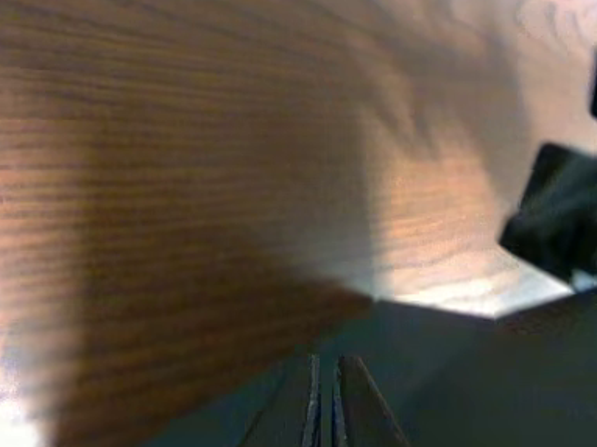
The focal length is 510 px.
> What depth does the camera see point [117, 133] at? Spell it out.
Eight inches
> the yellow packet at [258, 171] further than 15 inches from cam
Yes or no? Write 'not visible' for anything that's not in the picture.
not visible
